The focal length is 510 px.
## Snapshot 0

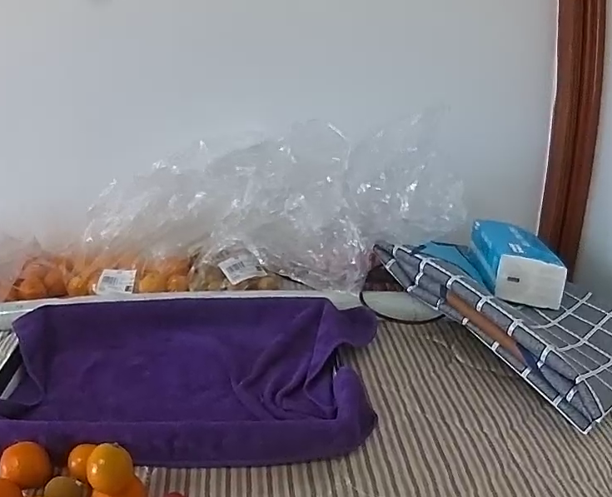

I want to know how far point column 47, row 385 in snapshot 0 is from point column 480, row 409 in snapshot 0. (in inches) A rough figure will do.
Just about 17 inches.
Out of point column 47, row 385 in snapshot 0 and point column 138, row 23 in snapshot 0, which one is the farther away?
Point column 138, row 23 in snapshot 0 is the more distant one.
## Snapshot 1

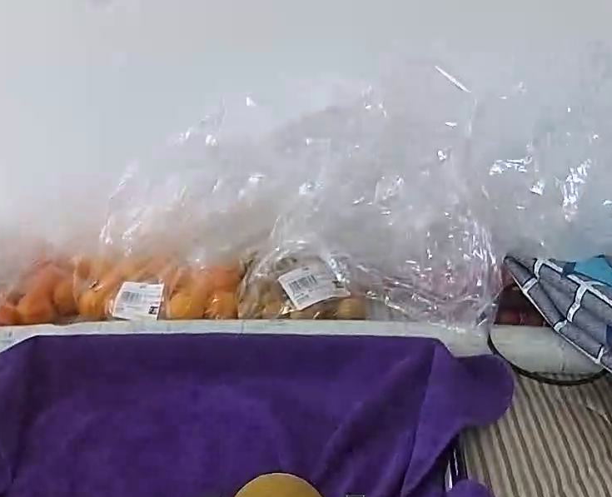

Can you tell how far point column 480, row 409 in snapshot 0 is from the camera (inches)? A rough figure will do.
The camera is 17 inches from point column 480, row 409 in snapshot 0.
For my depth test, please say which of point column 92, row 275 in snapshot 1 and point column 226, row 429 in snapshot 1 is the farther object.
Farther: point column 92, row 275 in snapshot 1
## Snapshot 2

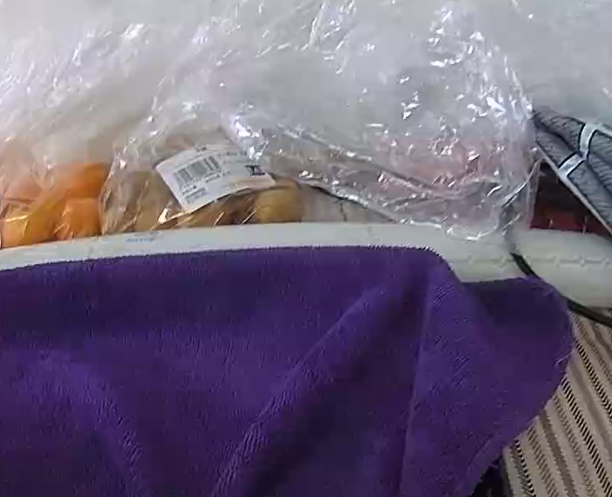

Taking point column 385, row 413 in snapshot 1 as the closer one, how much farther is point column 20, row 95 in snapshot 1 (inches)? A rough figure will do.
Estimated 7 inches.
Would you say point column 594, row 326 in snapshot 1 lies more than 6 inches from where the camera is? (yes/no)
Yes
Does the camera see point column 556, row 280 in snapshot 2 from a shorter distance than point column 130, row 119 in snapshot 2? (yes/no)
Yes
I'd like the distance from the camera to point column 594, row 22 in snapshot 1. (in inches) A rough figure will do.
Its depth is about 17 inches.
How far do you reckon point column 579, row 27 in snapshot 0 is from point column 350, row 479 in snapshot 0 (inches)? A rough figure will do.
Looks like 28 inches.
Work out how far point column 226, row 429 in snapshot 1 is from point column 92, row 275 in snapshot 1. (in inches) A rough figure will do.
Around 10 inches, point to point.
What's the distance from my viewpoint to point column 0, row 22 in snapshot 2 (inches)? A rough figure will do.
Looks like 11 inches.
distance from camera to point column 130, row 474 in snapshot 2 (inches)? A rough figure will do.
It's 6 inches away.
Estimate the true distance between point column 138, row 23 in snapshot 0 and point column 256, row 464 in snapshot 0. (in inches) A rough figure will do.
About 22 inches, straight-line.
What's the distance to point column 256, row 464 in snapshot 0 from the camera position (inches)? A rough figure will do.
That's 15 inches.
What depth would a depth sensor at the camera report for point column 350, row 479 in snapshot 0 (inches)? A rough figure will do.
14 inches or so.
